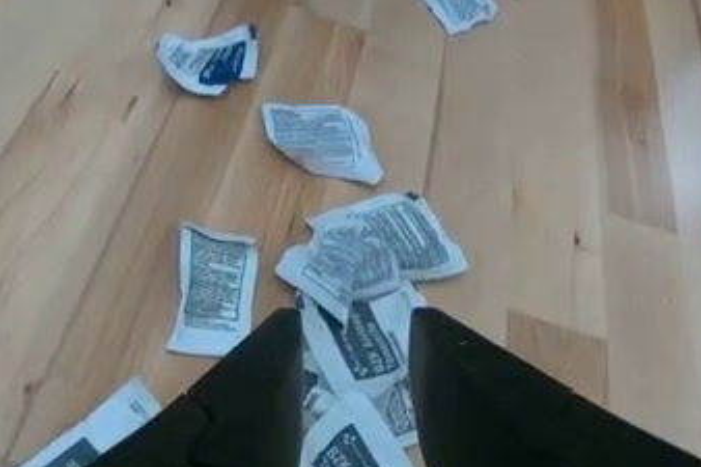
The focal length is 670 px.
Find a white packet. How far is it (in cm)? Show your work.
Location: (316, 133)
Edges: (271, 142), (370, 145)
Span in the image = √((370 − 271)² + (145 − 142)²) = 99 px
True span ≈ 4.6 cm
Distance = focal length × true span / span in the image = 670 × 4.6 / 99 = 31.1 cm
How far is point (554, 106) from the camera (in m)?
0.360
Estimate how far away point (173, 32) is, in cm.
32.6
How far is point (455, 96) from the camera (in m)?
0.346
